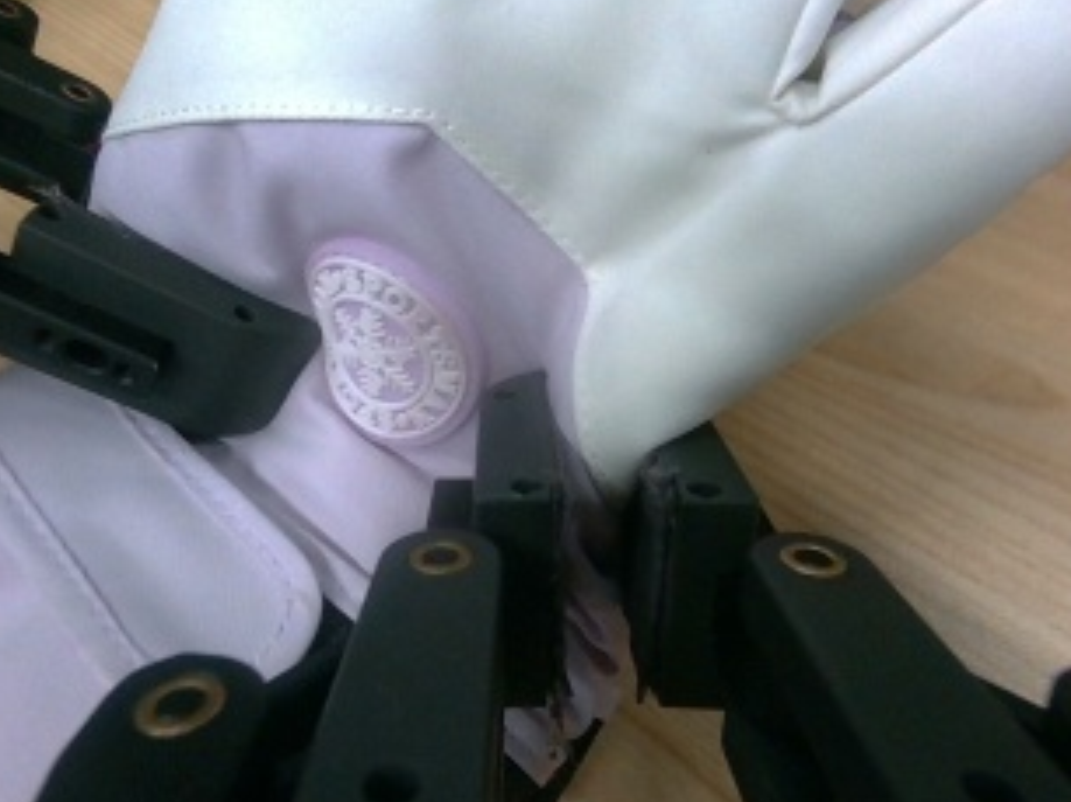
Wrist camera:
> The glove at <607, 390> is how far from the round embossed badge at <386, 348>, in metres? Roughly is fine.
around 0.03 metres
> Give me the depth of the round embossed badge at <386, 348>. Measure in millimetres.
around 93 millimetres
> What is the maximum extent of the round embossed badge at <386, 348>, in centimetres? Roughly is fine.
around 3 centimetres
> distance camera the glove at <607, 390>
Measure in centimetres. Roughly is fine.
around 9 centimetres
